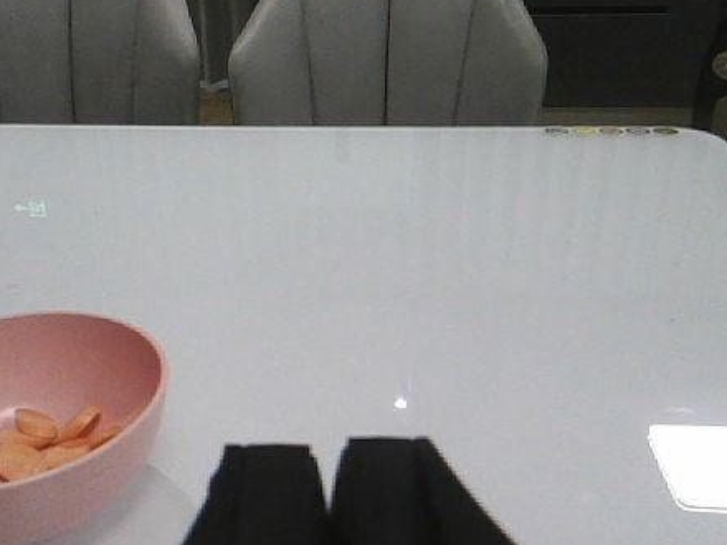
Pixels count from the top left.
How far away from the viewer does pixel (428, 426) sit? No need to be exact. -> ~418 millimetres.
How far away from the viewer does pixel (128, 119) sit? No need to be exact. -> ~1336 millimetres.
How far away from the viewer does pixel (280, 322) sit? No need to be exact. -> ~511 millimetres.
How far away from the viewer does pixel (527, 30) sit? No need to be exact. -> ~1196 millimetres.
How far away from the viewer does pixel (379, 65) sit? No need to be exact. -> ~1309 millimetres.
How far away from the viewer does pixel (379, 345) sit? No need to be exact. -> ~487 millimetres.
